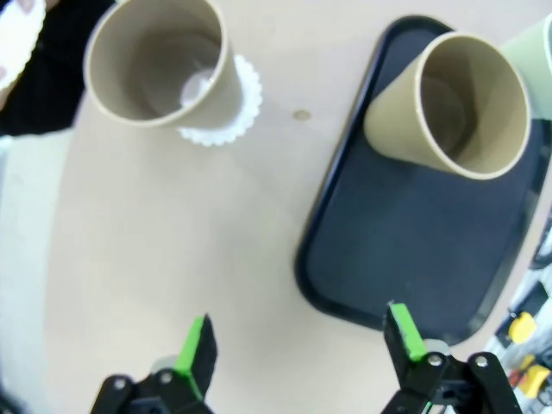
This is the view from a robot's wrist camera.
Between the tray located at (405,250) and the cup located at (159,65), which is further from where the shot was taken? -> the tray
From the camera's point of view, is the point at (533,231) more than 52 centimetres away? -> nope
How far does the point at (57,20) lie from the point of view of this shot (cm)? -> 32 centimetres
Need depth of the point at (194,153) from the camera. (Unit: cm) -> 31 centimetres
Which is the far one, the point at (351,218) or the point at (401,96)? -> the point at (351,218)
